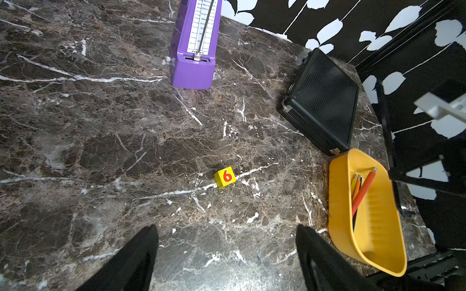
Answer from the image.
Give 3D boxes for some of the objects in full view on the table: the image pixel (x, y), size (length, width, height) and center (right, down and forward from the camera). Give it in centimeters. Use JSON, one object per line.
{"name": "yellow number cube", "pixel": [225, 177], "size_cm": [2.9, 2.7, 3.0], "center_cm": [-1.8, 5.8, 30.9]}

